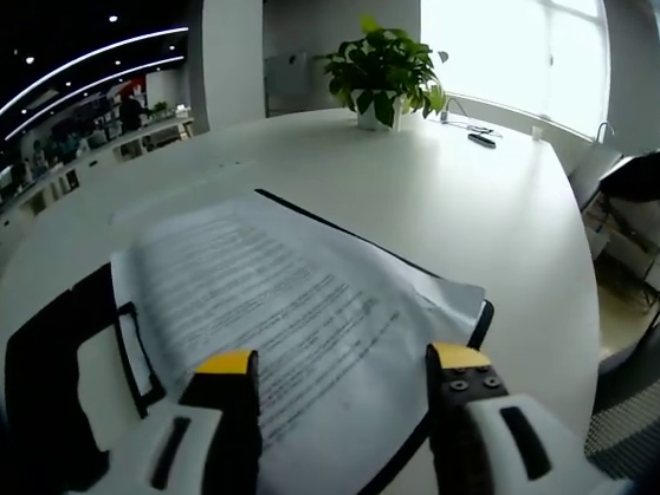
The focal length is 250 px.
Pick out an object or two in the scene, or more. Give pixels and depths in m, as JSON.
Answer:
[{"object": "sheet", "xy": [280, 295], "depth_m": 0.170}]

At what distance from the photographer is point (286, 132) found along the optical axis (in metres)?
0.672

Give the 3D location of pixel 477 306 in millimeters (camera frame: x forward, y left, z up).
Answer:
(150, -103, -43)

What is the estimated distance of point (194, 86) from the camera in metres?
2.062

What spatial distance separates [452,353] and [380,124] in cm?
70.2

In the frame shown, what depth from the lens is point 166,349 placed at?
0.421 feet

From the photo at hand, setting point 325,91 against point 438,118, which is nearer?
point 438,118

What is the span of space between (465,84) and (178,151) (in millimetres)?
2250

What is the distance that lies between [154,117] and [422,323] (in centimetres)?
486.3

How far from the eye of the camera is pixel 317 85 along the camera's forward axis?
2598mm

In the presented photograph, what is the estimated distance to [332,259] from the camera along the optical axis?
0.657ft

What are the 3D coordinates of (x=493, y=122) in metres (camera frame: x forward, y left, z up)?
(1.591, -1.393, 1.062)

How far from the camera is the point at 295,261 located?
0.656 feet

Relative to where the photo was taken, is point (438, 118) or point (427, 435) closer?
point (427, 435)

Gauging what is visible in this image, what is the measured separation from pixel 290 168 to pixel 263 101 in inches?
108.74

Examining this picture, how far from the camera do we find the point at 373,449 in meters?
0.087

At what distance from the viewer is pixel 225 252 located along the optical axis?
0.690 feet

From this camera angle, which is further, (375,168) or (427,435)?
(375,168)
